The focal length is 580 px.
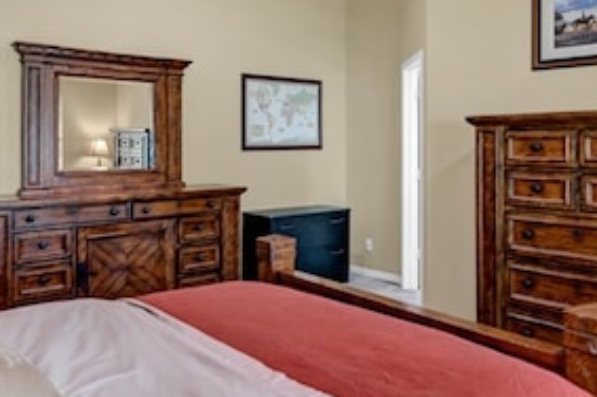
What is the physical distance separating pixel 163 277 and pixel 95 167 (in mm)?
944

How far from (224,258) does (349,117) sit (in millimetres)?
2114

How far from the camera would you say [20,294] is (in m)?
3.78

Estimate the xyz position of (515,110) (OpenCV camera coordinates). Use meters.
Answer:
(1.44, -0.58, 3.64)

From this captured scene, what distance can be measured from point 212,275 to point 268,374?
2.95 metres

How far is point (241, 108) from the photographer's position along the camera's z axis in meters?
5.16

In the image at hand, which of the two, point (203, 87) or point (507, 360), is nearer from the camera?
point (507, 360)

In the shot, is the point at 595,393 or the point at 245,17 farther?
the point at 245,17

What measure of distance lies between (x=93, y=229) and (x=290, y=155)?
2.09 metres

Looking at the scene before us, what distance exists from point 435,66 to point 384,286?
227cm

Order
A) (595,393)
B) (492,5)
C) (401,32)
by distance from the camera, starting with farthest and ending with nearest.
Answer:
(401,32) > (492,5) > (595,393)

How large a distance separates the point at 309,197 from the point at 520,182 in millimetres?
2834

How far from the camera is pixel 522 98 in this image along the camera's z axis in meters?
3.62

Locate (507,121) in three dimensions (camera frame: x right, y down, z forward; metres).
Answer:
(1.17, -0.43, 3.10)

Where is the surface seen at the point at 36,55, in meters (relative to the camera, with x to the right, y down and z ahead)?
(-1.76, -0.99, 4.08)

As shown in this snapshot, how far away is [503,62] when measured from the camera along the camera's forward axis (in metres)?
3.70

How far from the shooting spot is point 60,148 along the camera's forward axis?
427cm

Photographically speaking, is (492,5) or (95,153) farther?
(95,153)

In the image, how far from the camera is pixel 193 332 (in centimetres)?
197

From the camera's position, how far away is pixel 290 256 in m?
2.80

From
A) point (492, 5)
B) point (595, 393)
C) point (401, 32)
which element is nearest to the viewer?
point (595, 393)

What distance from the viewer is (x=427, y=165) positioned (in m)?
4.27

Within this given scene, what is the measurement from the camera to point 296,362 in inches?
67.2
